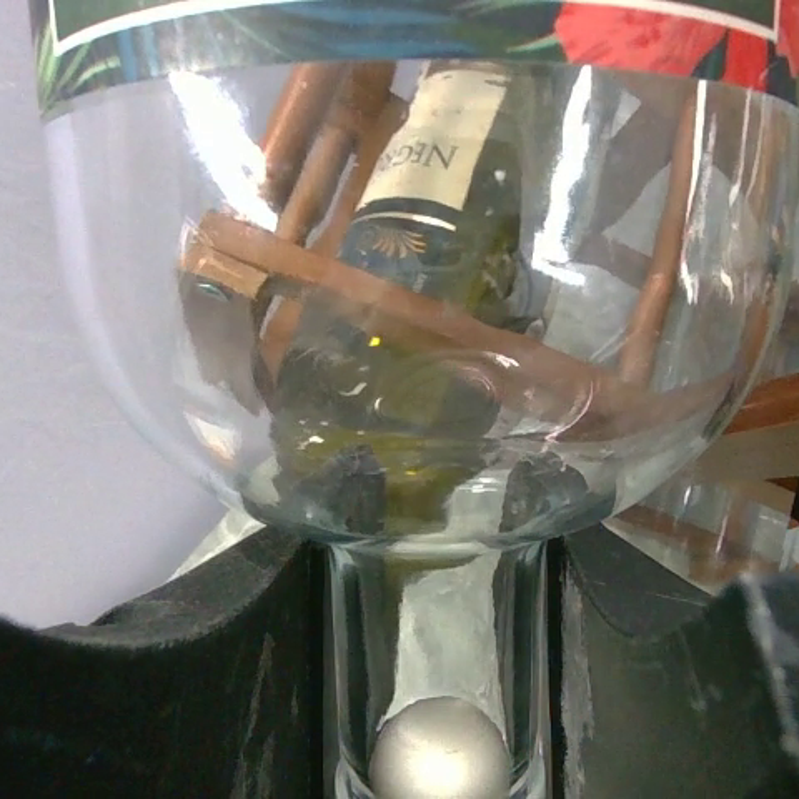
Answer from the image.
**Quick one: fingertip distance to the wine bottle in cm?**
8

